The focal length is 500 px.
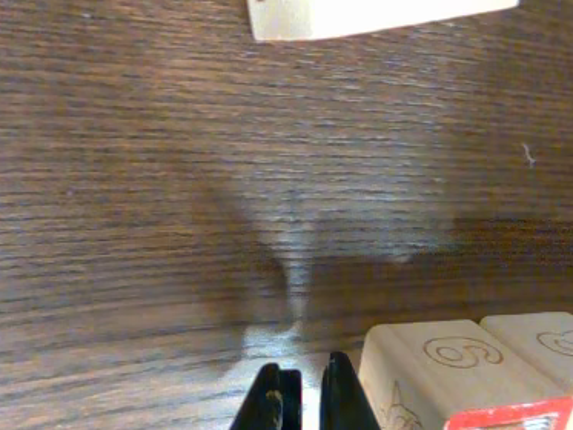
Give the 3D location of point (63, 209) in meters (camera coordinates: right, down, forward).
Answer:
(-0.037, -0.001, 0.084)

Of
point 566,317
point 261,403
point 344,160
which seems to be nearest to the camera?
point 261,403

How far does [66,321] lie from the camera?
0.090m

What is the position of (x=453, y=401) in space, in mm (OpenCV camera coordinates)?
(30, 33, 89)

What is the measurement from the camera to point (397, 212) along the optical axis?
4.13 inches

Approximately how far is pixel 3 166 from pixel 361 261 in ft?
0.226

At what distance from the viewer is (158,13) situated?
0.259 feet

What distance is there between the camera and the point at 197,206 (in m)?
0.091

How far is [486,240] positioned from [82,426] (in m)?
0.095

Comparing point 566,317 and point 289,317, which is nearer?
point 289,317

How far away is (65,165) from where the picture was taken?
0.268 ft

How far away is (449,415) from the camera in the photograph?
0.282ft

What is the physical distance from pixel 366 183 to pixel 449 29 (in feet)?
0.110

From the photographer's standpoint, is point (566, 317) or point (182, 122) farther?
point (566, 317)

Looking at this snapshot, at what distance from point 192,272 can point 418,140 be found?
52 mm

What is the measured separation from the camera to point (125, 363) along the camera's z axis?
96mm

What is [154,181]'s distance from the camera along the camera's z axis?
0.087 meters

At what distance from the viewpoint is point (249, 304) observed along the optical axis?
0.101 meters

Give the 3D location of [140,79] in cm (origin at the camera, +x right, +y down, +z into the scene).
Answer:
(-2.4, -2.2, 8.1)

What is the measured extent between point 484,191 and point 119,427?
3.62 inches

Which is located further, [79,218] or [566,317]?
[566,317]

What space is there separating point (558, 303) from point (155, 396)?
0.338 feet

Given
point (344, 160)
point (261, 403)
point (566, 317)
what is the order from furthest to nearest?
point (566, 317) > point (344, 160) > point (261, 403)
